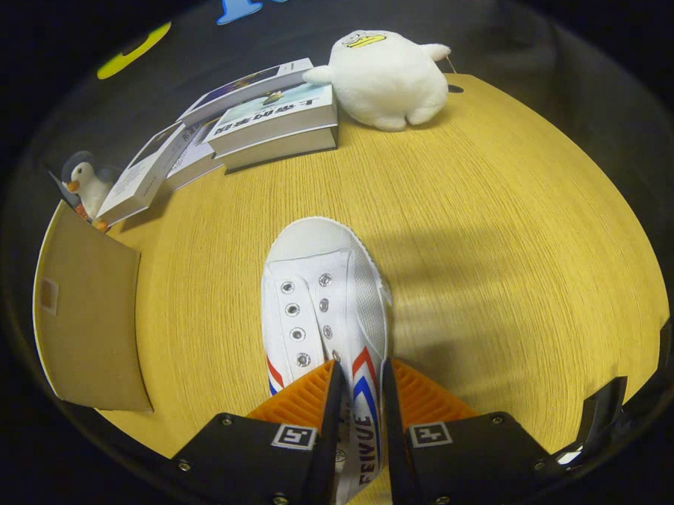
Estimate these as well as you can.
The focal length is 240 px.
* **true distance the books at (x=273, y=121) to the point at (x=320, y=418) (mm):** 307
* **farther from viewpoint the point at (x=194, y=219) vs the point at (x=316, y=126):** point at (x=194, y=219)
* **the books at (x=273, y=121) z-depth (mm):** 239
